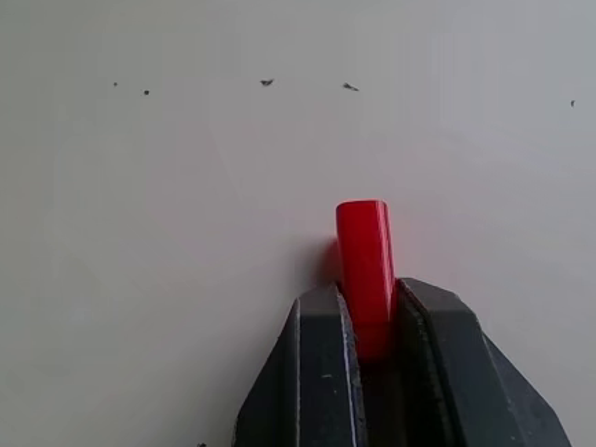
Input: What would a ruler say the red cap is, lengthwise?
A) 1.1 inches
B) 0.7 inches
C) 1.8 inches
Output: A
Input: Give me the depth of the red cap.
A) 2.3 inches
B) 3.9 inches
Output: B
